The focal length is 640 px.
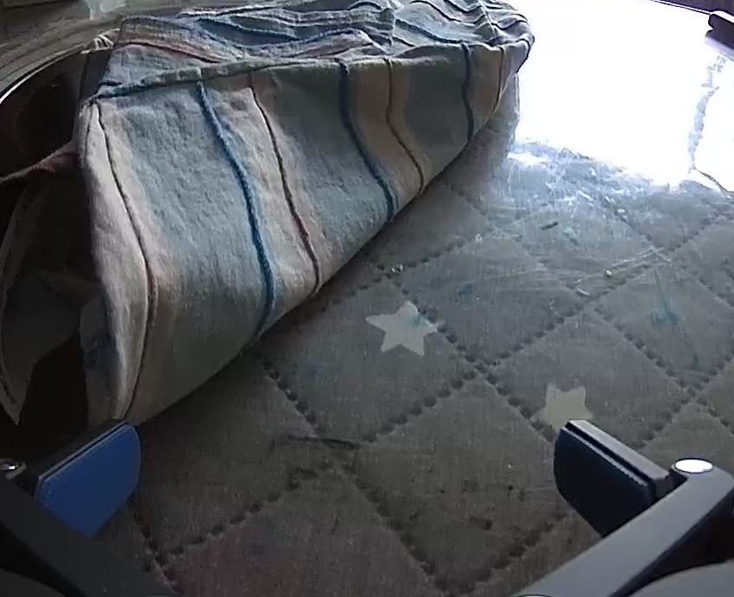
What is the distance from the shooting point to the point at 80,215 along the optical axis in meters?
0.20

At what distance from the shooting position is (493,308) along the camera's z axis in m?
0.22

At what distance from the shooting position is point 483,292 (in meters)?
0.23

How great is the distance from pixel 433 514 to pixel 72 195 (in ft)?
0.49

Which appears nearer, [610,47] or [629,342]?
[629,342]

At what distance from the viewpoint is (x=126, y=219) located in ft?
0.56

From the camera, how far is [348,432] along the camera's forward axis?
184 mm

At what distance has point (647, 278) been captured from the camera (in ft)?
0.79

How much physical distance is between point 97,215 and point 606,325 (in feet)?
0.57

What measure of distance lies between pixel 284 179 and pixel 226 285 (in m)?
0.06

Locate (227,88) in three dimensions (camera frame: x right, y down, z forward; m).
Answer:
(-0.055, -0.084, 0.242)

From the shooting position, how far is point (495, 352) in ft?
0.69

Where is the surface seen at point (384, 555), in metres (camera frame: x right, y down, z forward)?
(0.005, 0.066, 0.156)

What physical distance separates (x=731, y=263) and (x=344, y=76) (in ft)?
0.62

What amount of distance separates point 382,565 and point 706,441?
4.40 inches

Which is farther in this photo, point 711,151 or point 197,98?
point 711,151

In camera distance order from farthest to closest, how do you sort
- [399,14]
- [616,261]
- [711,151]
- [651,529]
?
1. [399,14]
2. [711,151]
3. [616,261]
4. [651,529]

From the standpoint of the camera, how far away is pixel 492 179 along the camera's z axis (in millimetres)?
285

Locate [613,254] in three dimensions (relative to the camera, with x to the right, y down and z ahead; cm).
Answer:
(10.1, -1.7, 25.0)

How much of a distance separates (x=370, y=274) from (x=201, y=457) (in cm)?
9.4

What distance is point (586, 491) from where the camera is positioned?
0.366 feet

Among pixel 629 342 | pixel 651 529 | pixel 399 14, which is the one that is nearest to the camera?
pixel 651 529
